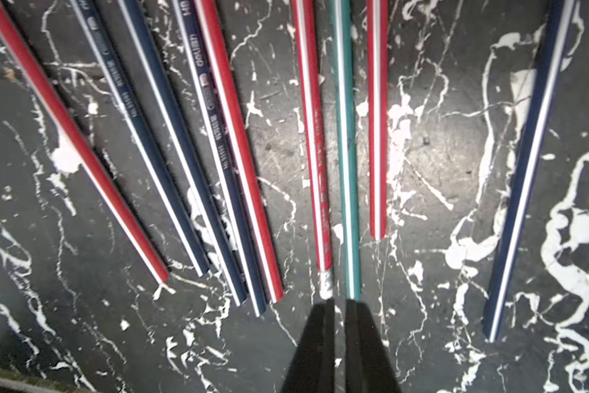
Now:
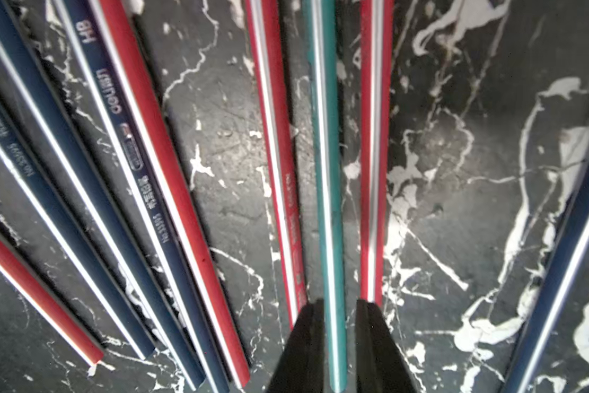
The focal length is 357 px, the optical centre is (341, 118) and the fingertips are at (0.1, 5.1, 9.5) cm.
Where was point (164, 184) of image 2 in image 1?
[228, 121]
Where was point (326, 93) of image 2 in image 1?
[343, 48]
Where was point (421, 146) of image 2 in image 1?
[411, 88]
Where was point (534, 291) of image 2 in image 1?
[504, 210]
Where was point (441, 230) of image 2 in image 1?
[430, 157]
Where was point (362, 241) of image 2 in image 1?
[370, 168]
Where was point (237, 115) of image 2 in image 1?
[281, 68]
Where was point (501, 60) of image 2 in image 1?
[463, 21]
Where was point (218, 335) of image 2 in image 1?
[261, 254]
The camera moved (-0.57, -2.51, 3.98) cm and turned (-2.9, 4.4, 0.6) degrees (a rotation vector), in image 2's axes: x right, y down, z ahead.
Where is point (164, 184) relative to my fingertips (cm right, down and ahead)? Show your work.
In image 1: (228, 121)
Lens distortion: small
Corrected for the turn = (228, 121) rotated by (2.9, -4.4, -0.6) degrees = (197, 104)
Parallax in y = 104 − 184 = -80 px
Pixels from centre = 104 − 118 = -14 px
Depth = (focal length × move down − pixels from centre × move ahead) ÷ parallax = (357 × (-2.51) − (-14) × 3.98) ÷ (-80) = (-896.07 − (-55.72)) ÷ (-80) = -840.35 ÷ (-80) = 10.5 cm
Right of the camera = (x − centre x) × depth ÷ focal length = (164 − 341) × 10.5 ÷ 357 = -5.2 cm
Down from the camera = (y − centre y) × depth ÷ focal length = (184 − 118) × 10.5 ÷ 357 = 1.9 cm
Offset = (right, down, depth) − fingertips = (-5.2, 1.9, 10.5) − (0.1, 5.1, 9.5) = (-5.3, -3.2, 1.0) cm
Between the fingers? no
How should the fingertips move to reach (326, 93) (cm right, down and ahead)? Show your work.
In image 1: (343, 48)
Lens distortion: small, but non-square pixels can throw off triangulation
Depth by eye ≈ 9.1 cm
Right of the camera = (x − centre x) × depth ÷ focal length = (326 − 341) × 9.1 ÷ 357 = -0.4 cm
Down from the camera = (y − centre y) × depth ÷ focal length = (93 − 118) × 9.1 ÷ 357 = -0.6 cm
Offset = (right, down, depth) − fingertips = (-0.4, -0.6, 9.1) − (0.1, 5.1, 9.5) = (-0.5, -5.7, -0.4) cm
Between the fingers? no
